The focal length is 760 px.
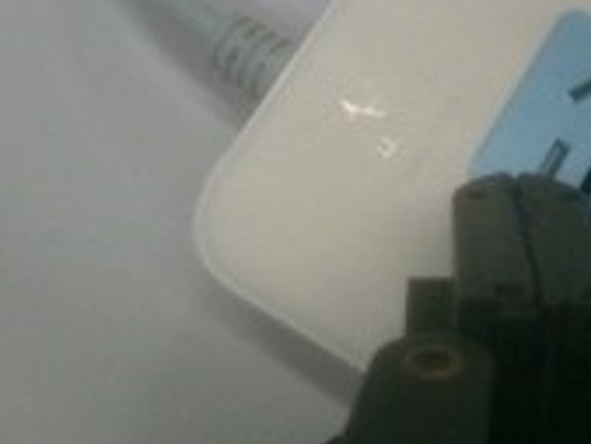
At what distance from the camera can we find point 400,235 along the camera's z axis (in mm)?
113

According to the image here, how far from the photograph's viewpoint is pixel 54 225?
15.3 cm

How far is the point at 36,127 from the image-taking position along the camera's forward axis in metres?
0.158

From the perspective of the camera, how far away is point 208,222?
0.119m

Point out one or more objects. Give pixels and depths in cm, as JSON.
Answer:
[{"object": "white power strip", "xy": [407, 120], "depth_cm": 11.7}]

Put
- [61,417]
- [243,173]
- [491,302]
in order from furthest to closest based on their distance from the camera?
[61,417] > [243,173] > [491,302]

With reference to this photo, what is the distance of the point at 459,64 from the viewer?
0.118m

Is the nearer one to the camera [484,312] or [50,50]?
[484,312]

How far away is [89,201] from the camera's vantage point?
15.3 centimetres

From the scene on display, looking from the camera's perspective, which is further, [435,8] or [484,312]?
[435,8]

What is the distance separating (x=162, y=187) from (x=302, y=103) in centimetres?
4.2

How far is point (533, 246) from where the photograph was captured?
0.263 feet

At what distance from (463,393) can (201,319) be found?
0.085 meters

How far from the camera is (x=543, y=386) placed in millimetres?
75

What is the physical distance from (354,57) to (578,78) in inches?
1.41

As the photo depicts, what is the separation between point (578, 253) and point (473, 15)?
0.181 ft

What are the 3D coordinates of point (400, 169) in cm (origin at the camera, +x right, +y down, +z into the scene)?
(1.6, -0.8, 11.6)

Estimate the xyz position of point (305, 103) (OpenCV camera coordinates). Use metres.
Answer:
(0.002, -0.019, 0.121)
